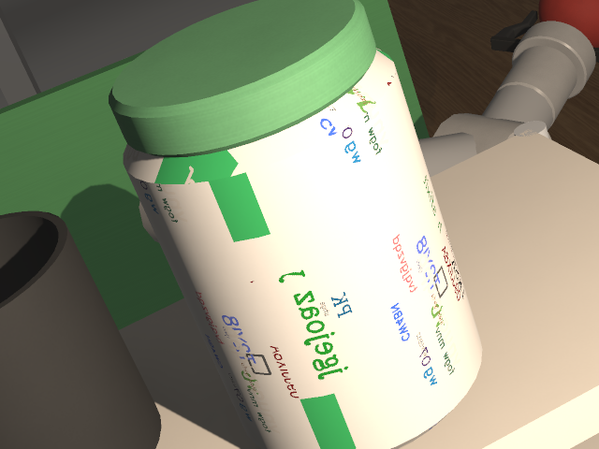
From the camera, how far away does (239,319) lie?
30.7 centimetres

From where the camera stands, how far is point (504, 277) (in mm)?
391

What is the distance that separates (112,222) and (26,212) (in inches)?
38.08

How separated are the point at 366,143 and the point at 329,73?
2.1 cm

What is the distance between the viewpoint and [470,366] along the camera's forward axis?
1.099 ft

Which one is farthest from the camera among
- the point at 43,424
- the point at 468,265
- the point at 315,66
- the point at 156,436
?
the point at 468,265

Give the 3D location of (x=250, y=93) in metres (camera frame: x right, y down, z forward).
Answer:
(-0.012, -0.032, 0.274)

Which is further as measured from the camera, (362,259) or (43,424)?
(43,424)

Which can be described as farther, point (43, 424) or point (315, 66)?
point (43, 424)

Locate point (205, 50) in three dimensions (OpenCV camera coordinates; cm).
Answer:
(-2.6, -4.9, 31.0)

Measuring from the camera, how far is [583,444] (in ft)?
1.645

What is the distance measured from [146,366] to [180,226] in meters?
0.134

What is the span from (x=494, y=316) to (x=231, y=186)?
0.423 ft

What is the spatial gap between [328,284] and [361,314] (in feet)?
0.046

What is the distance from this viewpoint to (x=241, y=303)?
11.93 inches

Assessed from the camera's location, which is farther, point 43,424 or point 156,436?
point 156,436

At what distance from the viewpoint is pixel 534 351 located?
1.148 ft

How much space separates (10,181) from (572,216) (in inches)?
38.53

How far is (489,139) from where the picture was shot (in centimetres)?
88.8

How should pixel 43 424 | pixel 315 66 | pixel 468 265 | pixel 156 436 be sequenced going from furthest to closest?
pixel 468 265, pixel 156 436, pixel 43 424, pixel 315 66

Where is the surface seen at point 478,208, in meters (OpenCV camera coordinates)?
(0.071, -0.006, 0.438)

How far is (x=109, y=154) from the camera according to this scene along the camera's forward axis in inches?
51.14

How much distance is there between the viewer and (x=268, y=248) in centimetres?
29.1
